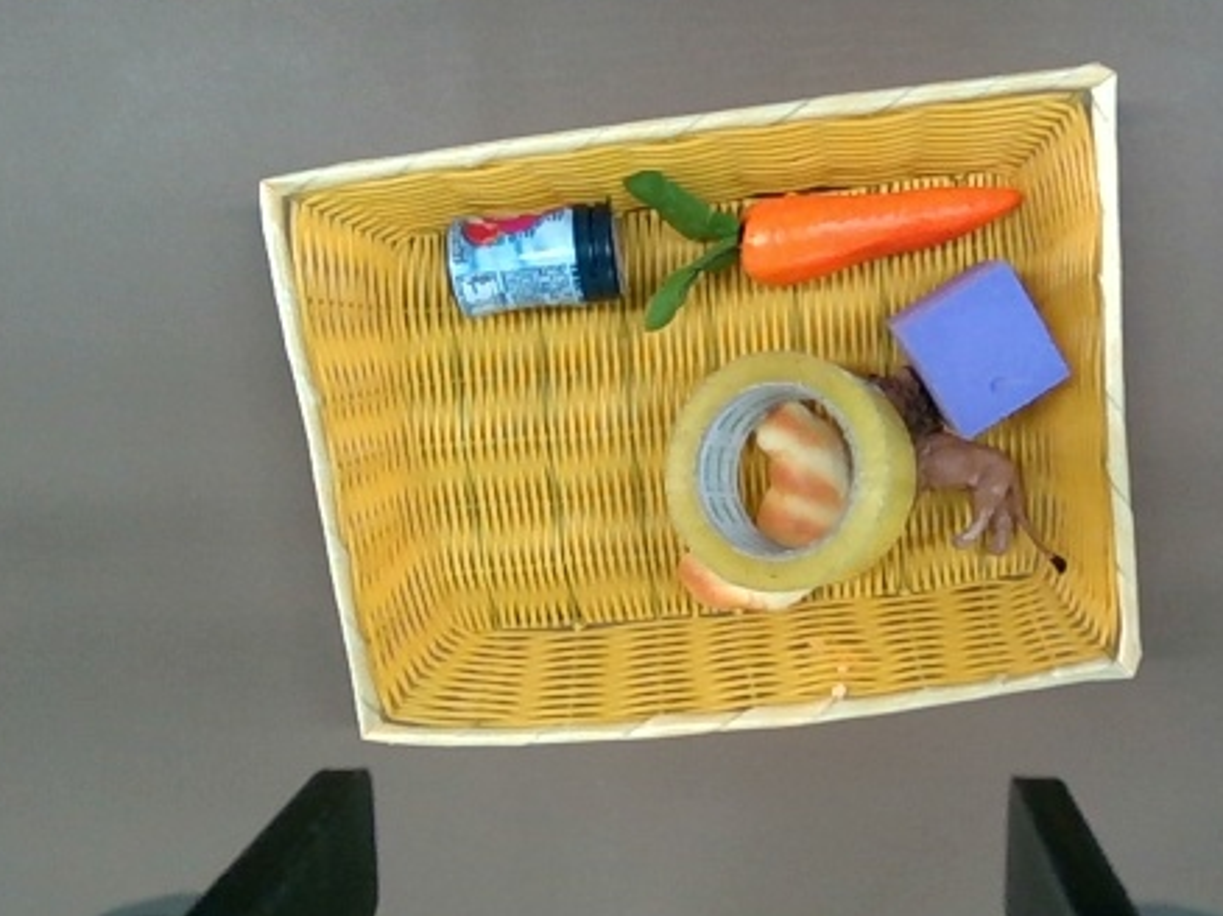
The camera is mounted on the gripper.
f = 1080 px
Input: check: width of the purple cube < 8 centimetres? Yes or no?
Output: Yes.
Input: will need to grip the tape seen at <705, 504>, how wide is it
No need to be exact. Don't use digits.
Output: Twelve centimetres.
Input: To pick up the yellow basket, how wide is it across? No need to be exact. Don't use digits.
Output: Thirty-eight centimetres.
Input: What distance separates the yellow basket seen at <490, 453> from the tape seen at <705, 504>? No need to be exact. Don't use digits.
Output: Thirteen centimetres.
